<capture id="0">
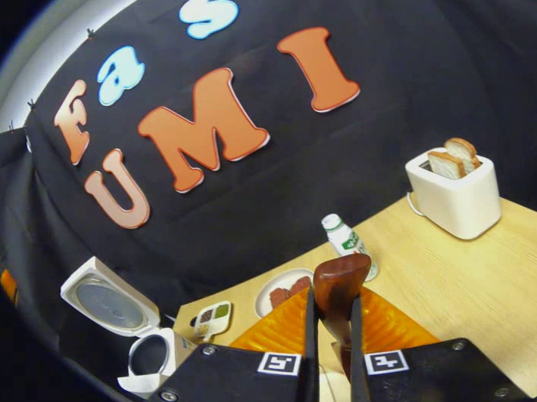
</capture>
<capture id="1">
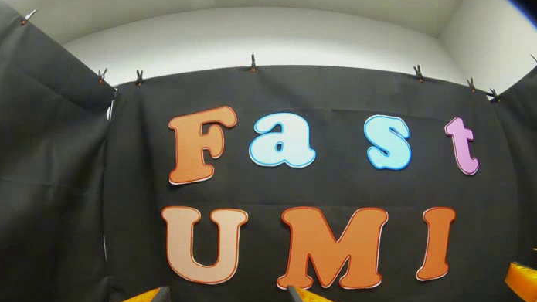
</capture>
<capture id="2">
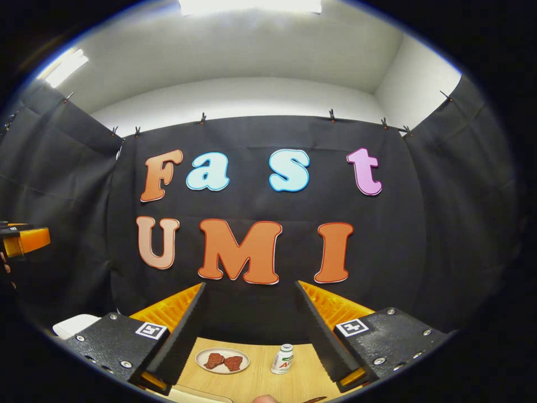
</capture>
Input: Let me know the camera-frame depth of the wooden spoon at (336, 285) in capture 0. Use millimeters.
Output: 108
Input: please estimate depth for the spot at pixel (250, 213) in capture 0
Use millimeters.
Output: 835
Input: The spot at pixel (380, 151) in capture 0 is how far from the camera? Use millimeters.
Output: 705
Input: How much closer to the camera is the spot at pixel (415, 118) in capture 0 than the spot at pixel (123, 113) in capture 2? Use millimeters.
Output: 450
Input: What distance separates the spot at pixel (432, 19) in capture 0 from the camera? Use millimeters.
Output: 472
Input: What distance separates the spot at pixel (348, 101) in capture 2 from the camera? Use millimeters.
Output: 1465
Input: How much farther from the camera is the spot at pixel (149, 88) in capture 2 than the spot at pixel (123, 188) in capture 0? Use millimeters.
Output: 409
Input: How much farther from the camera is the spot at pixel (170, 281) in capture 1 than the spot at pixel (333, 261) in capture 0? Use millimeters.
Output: 627
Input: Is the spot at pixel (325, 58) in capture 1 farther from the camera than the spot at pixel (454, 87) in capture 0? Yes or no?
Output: yes
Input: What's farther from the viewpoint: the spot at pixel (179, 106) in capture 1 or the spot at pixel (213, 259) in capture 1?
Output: spot at pixel (179, 106) in capture 1
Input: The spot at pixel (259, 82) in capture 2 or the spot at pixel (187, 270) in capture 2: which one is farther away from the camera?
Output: spot at pixel (259, 82) in capture 2
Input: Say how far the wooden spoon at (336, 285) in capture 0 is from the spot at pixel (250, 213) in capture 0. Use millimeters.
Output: 733
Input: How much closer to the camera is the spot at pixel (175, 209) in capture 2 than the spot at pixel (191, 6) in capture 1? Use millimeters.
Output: 835
